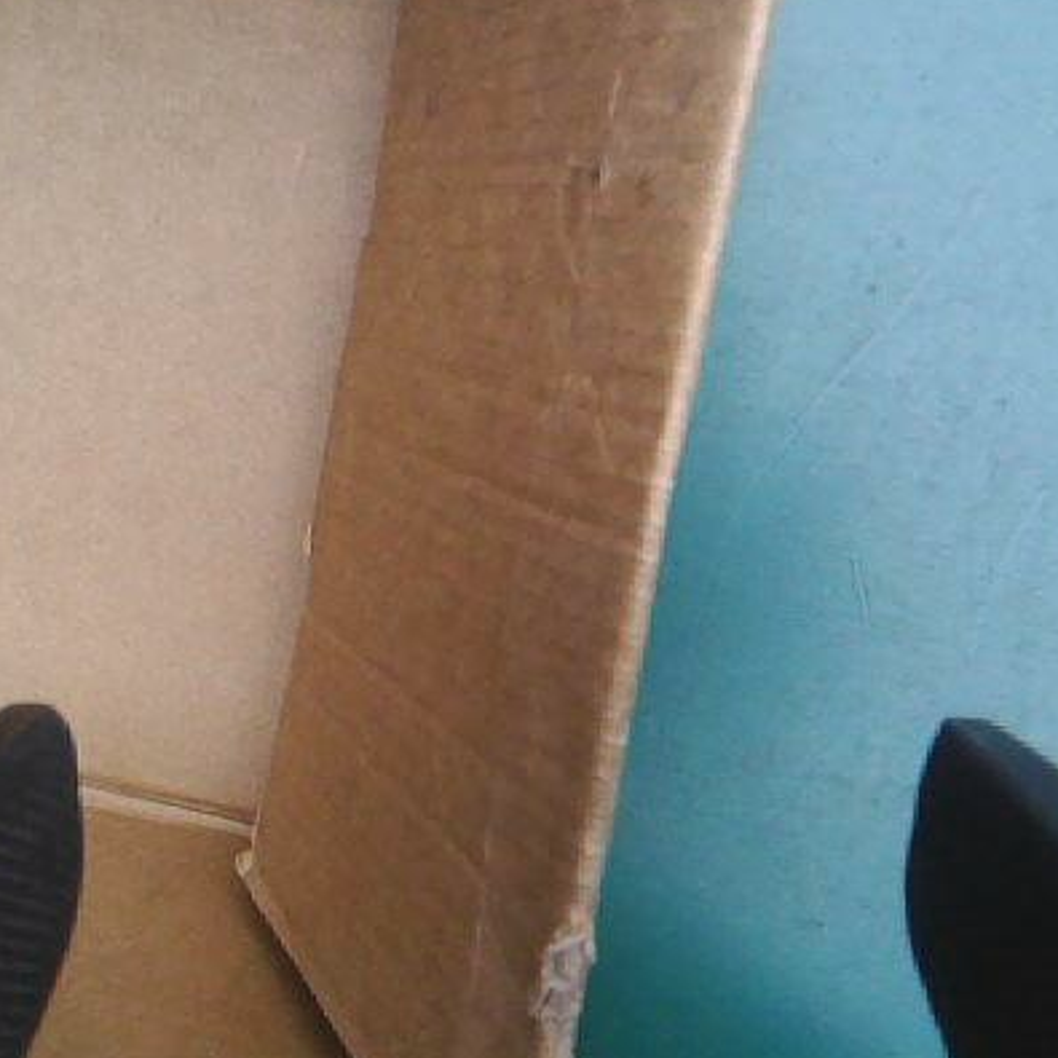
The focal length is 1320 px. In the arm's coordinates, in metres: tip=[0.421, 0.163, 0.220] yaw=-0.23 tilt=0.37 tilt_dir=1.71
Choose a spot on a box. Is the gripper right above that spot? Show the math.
Box: pixel (499, 494)
Where the gripper would land: (528, 733)
Error right in the picture ≈ -0.007 m
Error up in the picture ≈ 0.026 m
Picture right, in the arm's axes = (cos(yaw), sin(yaw)) = (cos(-0.23), sin(-0.23)) = (0.974, -0.228)
Picture up, in the arm's axes = (-sin(yaw), cos(yaw)) = (0.228, 0.974)
Move = error right · picture right + error up · picture up = -0.007 · (0.974, -0.228) + 0.026 · (0.228, 0.974) = (-0.001, 0.027) m
Goal = tip + move = (0.421, 0.163) + (-0.001, 0.027) = (0.420, 0.190) m
Distance to move = √((-0.001)² + 0.027²) = 0.027 m
Lined up (within 0.02 m)? 0.027 ≥ 0.02, so no
